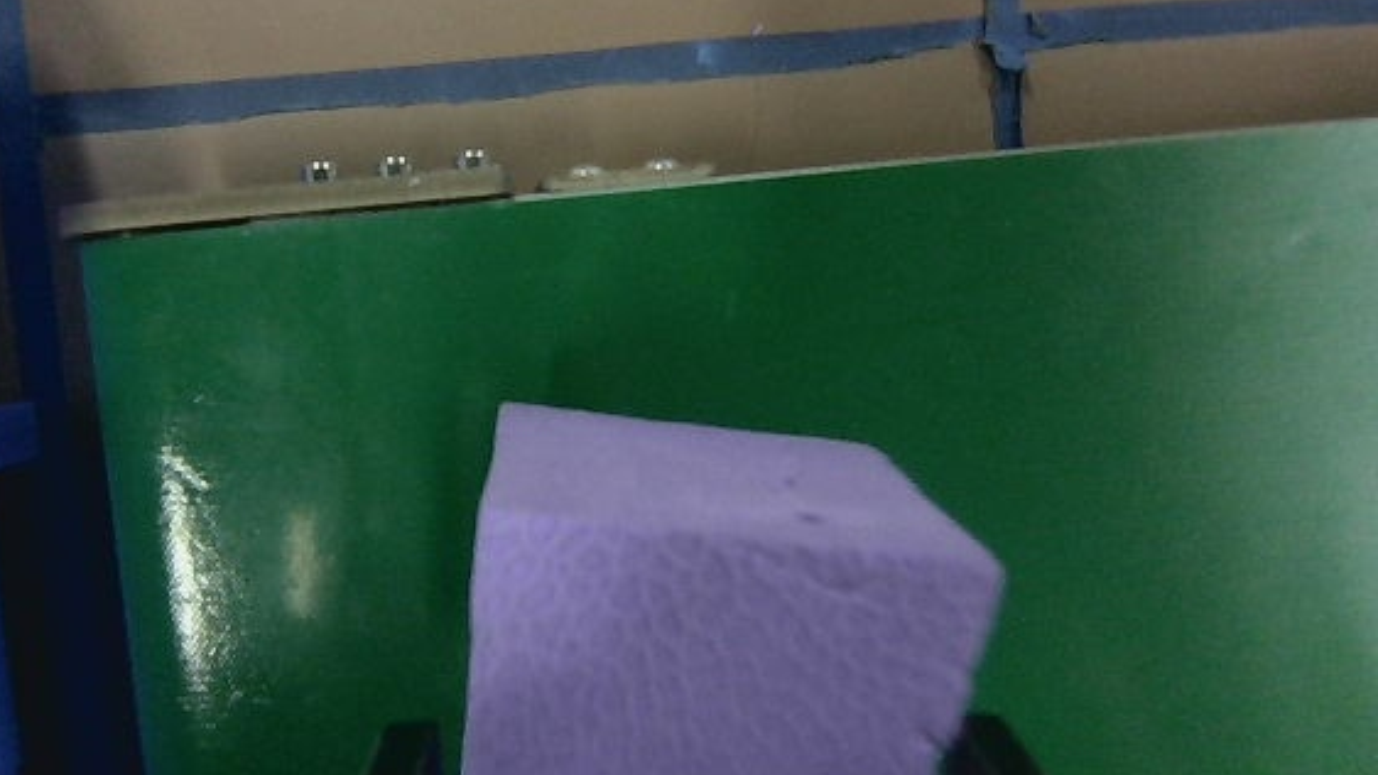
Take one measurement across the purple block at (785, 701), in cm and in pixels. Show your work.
True size: about 5.9 cm
Edges: (470, 676), (959, 715)
Apparent size = sqrt((959 - 470)^2 + (715 - 676)^2) = 491 px
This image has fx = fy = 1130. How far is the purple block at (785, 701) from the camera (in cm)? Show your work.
Depth = focal length * true size / apparent size = 1130 * 5.9 / 491 = 13.6 cm
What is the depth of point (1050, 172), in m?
0.217
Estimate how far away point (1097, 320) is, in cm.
22.0
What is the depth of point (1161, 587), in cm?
22.2
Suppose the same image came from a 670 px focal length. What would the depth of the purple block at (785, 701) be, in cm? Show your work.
Depth = focal length * true size / apparent size = 670 * 5.9 / 491 = 8.1 cm
